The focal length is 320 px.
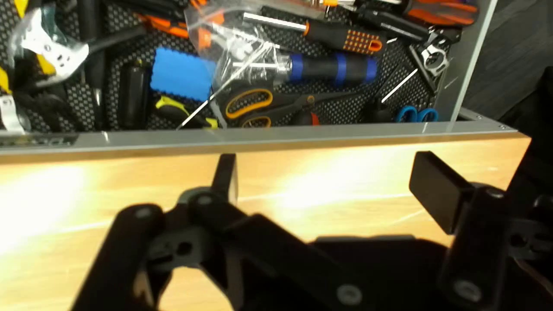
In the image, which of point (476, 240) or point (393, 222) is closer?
point (476, 240)

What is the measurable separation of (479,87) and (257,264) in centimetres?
179.8

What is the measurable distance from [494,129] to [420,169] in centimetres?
42.1

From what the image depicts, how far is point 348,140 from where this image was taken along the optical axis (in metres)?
0.393

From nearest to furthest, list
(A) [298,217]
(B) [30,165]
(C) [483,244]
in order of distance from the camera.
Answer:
(C) [483,244]
(B) [30,165]
(A) [298,217]

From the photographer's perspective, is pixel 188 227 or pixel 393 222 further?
pixel 393 222

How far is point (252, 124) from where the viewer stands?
16.65 inches

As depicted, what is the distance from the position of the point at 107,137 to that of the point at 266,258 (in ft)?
1.024

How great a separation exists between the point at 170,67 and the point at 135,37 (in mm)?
44

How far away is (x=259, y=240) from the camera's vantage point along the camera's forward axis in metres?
0.087

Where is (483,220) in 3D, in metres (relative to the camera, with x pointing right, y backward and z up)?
(0.060, -0.093, -0.019)

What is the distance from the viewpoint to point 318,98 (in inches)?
17.58

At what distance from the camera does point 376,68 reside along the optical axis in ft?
1.396

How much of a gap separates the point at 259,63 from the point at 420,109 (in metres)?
0.295

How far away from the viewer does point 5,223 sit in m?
0.301

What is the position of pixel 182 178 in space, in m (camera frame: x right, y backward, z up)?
(-0.099, -0.330, -0.023)

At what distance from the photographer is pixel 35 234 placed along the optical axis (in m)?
0.313

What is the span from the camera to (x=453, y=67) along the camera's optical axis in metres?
0.491

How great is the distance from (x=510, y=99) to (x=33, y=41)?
6.382 feet

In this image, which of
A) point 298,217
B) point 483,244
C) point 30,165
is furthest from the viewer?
point 298,217

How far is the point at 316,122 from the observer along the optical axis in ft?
1.448

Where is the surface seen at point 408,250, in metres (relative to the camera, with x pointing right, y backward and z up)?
(0.037, -0.091, -0.027)

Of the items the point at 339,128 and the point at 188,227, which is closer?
the point at 188,227
